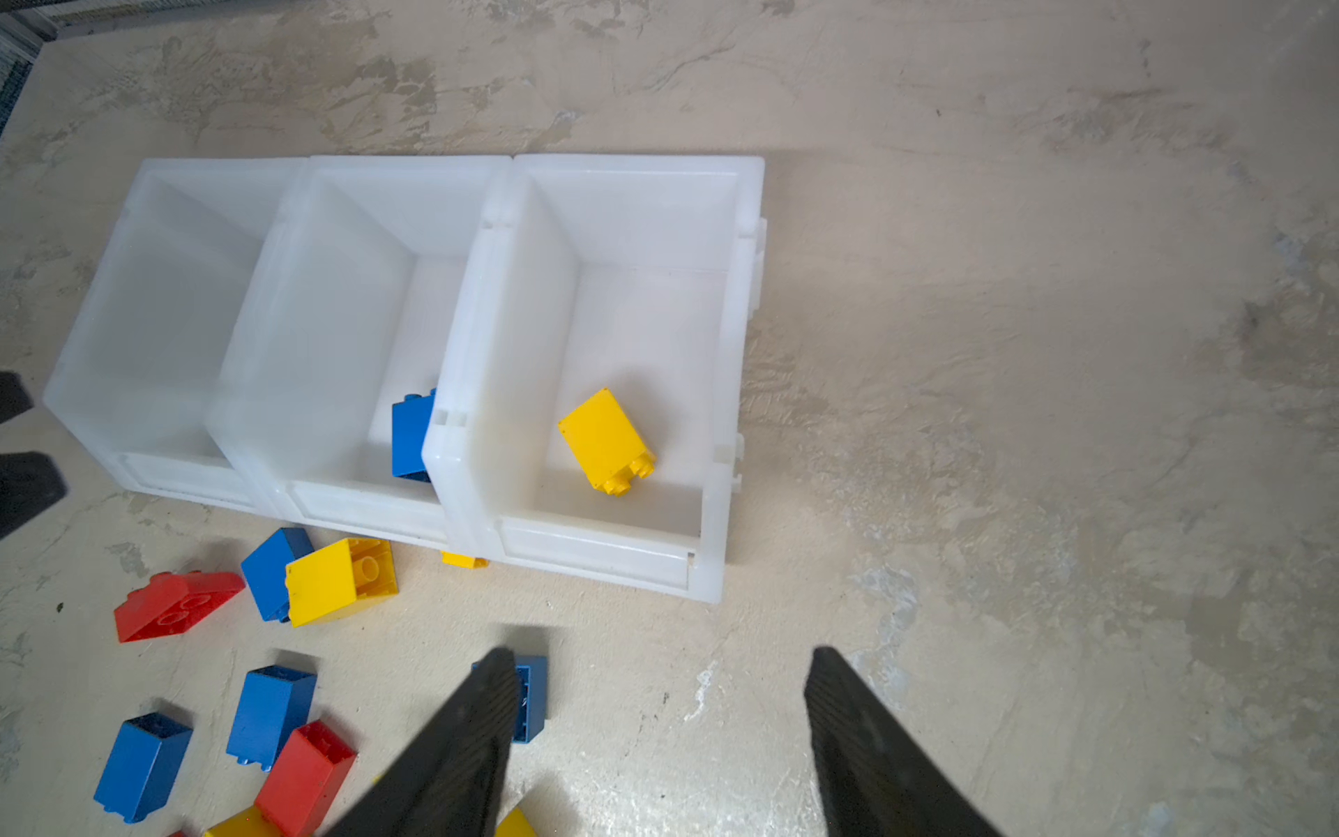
If this photo were flipped left-to-right, would the dark blue lego at (276, 690) be to the right or left of the yellow brick at (602, 437)?

right

Which direction, left or right, should a viewer glance to move from the yellow brick at (602, 437) over to the dark blue lego at (276, 690) in this picture?

left

Moving sideways, through which edge could the blue brick at (411, 413) leave the frame only after the longer trip: left or right?

right

Sorting the dark blue lego at (276, 690) and the yellow brick at (602, 437) by pixel row counted from the top, smallest first, which ends up first in the list: the dark blue lego at (276, 690) or the yellow brick at (602, 437)?

the yellow brick

